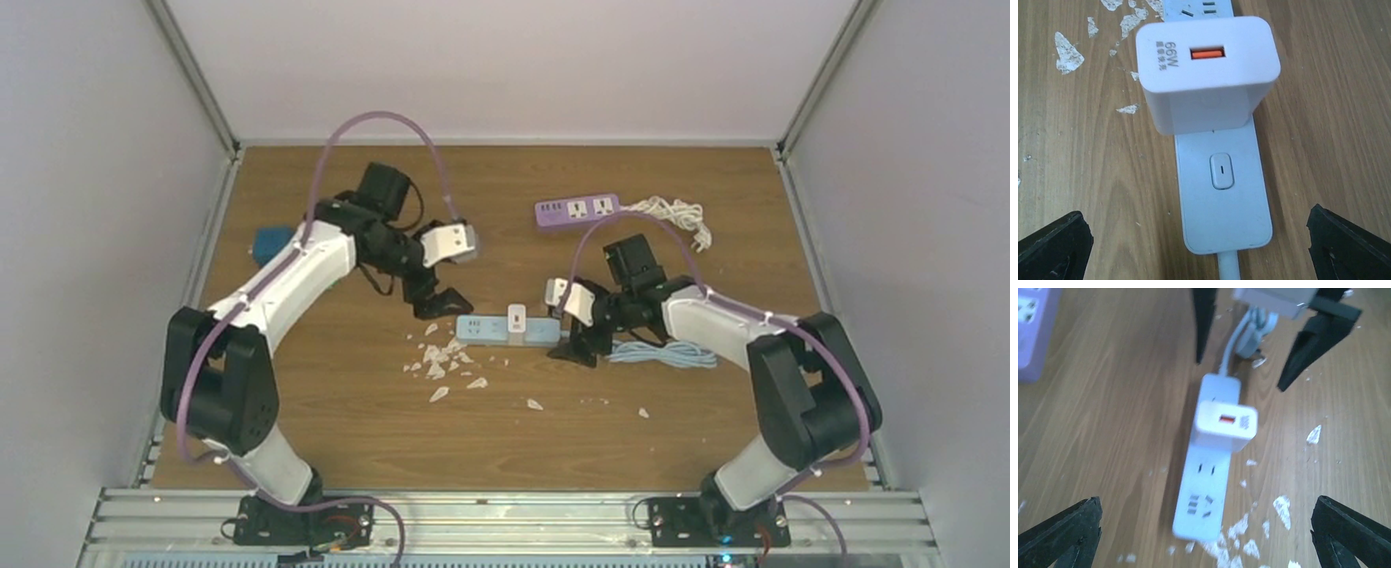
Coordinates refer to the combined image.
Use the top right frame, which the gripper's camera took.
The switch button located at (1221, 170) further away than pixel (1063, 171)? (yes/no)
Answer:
no
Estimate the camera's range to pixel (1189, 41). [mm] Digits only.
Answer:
90
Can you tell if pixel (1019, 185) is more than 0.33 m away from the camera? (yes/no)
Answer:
no
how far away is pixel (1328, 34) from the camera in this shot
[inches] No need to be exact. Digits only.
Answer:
8
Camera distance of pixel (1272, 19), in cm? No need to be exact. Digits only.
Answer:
19
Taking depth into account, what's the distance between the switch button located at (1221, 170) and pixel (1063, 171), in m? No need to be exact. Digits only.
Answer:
0.09
